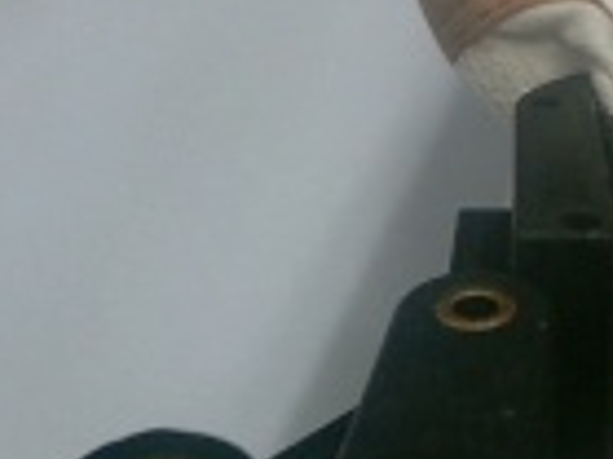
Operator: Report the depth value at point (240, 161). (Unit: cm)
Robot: 33.1 cm
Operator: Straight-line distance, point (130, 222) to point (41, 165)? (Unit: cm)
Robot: 4.6 cm
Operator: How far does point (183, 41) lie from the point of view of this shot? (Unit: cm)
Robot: 37.1 cm
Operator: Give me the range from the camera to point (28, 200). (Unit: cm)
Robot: 34.8 cm
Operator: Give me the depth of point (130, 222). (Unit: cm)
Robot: 33.1 cm
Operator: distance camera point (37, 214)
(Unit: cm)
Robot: 34.3 cm
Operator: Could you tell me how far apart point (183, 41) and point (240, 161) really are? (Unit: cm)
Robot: 6.6 cm
